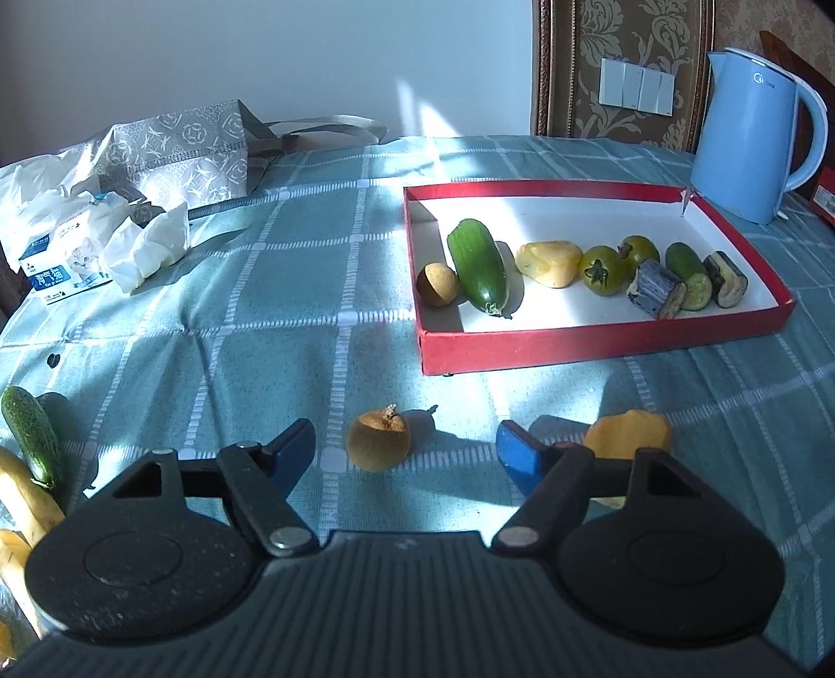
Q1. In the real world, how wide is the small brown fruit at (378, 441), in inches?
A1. 1.2 inches

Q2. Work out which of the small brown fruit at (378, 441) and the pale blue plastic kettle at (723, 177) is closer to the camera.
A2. The small brown fruit

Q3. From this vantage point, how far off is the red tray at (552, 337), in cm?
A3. 19.5 centimetres

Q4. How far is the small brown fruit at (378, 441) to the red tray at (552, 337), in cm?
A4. 10.4 centimetres

